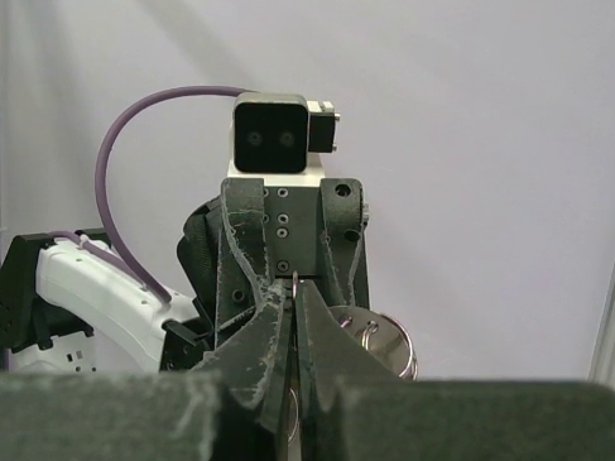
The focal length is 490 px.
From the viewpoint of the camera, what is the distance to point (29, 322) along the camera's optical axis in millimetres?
452

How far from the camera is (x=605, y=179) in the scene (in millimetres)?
800

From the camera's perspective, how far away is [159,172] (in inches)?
28.36

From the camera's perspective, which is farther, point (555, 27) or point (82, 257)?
point (555, 27)

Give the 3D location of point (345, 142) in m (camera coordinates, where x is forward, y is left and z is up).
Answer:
(0.740, -0.056, 0.132)

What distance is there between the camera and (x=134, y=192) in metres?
0.723

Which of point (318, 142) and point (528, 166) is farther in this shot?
point (528, 166)

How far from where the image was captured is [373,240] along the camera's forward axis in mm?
775

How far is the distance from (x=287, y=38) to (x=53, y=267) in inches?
17.79

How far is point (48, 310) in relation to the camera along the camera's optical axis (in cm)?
46.6

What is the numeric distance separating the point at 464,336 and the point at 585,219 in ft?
0.911

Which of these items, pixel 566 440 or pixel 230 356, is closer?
pixel 566 440

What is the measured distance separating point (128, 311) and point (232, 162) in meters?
0.179

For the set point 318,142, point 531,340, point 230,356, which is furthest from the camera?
point 531,340

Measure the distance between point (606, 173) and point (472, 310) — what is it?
308 mm

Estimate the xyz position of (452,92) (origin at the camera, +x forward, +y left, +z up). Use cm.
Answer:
(74.0, -21.7, 20.6)

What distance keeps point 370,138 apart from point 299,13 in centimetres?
20.5

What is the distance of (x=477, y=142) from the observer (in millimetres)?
761

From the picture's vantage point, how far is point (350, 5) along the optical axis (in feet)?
2.290

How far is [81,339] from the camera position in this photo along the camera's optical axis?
0.490 metres

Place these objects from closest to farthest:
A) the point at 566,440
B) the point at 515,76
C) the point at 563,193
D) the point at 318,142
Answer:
the point at 566,440 < the point at 318,142 < the point at 515,76 < the point at 563,193

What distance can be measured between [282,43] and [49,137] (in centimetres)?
35.9

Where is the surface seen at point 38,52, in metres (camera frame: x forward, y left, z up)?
(0.671, 0.373, 0.247)
